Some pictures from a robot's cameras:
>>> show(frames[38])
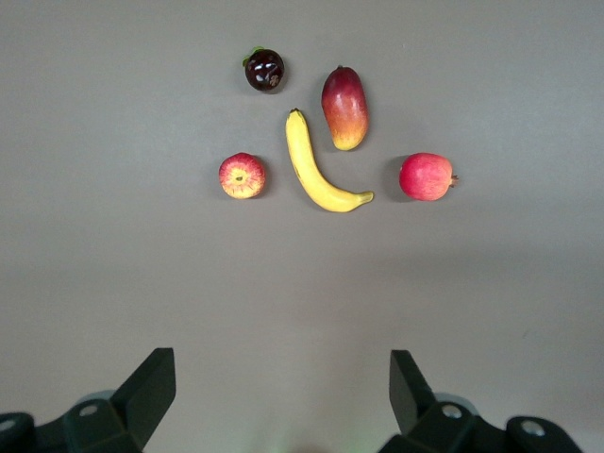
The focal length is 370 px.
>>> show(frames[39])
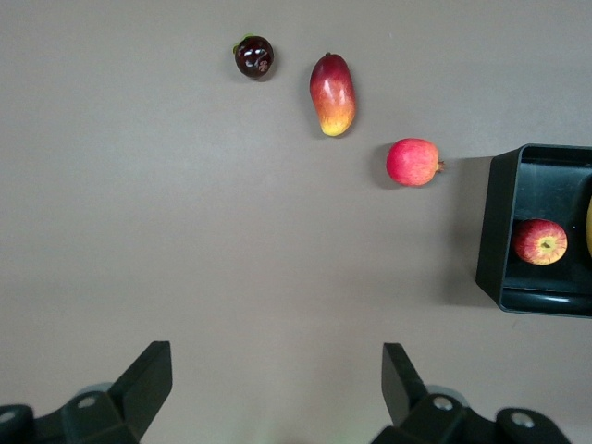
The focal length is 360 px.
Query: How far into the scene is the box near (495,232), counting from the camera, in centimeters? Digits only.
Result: 54.9
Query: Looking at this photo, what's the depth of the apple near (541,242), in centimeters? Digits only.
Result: 53.9
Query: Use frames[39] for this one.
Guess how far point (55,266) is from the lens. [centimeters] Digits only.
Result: 66.3
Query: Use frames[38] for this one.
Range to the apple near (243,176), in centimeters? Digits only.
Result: 56.5
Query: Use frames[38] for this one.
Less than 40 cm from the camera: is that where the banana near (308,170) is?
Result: nope
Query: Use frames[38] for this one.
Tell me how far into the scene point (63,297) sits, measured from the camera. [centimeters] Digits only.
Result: 69.1
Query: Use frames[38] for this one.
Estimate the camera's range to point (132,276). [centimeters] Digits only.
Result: 67.4
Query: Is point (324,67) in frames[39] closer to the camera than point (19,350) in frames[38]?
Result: yep
